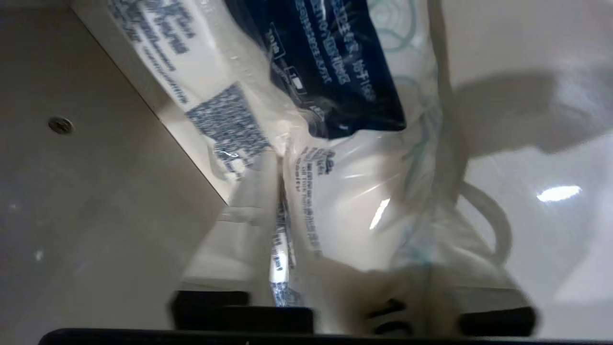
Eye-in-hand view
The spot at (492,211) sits 13.0 cm from the camera.
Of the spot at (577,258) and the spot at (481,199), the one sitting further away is the spot at (577,258).
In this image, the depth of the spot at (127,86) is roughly 15.7 cm.
